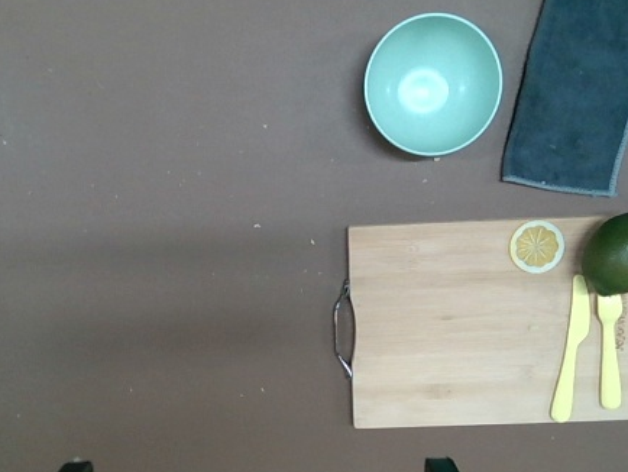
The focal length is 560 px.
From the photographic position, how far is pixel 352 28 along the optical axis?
0.592 m

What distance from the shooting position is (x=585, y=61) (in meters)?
0.594

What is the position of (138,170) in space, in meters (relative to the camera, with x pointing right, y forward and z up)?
(-0.193, 0.612, 0.072)

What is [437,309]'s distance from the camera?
2.055 ft

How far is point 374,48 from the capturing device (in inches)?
23.40

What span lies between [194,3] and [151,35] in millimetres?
56

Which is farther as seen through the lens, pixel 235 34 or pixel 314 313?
pixel 314 313

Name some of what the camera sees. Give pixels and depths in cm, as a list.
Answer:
- cutting board [491, 325]: 62.9 cm
- mint bowl [433, 84]: 59.0 cm

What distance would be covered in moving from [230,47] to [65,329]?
369mm

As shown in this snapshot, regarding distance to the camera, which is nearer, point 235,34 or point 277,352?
point 235,34

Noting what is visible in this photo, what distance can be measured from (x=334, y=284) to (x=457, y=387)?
0.609ft

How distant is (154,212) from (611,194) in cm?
49.8

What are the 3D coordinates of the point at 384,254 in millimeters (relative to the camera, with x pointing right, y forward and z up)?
(77, 619, -20)

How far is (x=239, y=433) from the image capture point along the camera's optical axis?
653mm

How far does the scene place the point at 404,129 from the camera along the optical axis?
587 millimetres

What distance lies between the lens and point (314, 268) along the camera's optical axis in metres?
0.626

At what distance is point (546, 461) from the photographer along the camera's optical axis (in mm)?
655

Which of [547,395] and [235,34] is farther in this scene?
[547,395]
